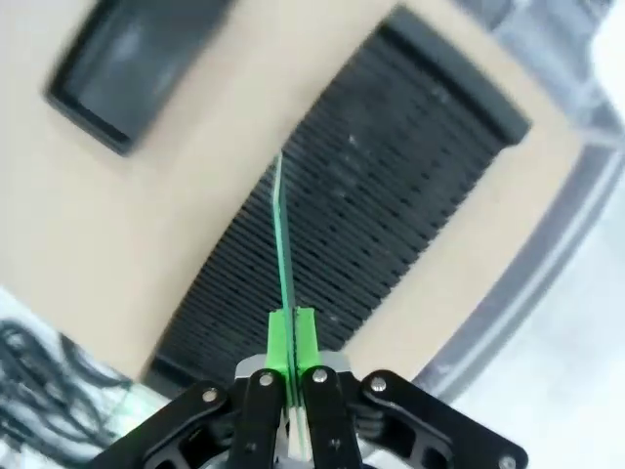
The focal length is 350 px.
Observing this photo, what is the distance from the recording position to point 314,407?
0.092 m

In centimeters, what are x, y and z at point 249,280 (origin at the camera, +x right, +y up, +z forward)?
(-6.5, -4.0, 35.4)

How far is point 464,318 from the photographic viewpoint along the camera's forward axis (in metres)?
0.409

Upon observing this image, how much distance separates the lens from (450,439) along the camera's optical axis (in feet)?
0.255

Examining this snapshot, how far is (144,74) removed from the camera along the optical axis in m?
0.301

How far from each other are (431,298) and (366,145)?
195 millimetres

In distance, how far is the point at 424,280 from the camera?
1.273ft

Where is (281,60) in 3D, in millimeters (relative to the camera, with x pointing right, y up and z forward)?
(-30, 174, 310)

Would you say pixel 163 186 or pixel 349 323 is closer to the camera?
pixel 163 186

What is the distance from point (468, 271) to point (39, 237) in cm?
52.5

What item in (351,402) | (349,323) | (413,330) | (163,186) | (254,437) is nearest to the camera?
(254,437)

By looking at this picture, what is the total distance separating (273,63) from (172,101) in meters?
0.107

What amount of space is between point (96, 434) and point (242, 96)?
2.485 ft

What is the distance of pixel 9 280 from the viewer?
360 mm

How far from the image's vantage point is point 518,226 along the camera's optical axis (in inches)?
14.87

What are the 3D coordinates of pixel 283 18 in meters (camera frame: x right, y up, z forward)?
(-0.029, 0.217, 0.297)

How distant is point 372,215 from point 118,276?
0.292 m

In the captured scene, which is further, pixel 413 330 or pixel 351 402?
pixel 413 330

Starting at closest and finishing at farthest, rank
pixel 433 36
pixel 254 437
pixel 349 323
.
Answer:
pixel 254 437 < pixel 433 36 < pixel 349 323

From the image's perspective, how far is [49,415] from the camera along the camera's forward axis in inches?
22.84

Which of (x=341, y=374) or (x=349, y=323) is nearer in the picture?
(x=341, y=374)

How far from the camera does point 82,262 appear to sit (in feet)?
1.180

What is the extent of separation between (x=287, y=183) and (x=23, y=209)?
336mm
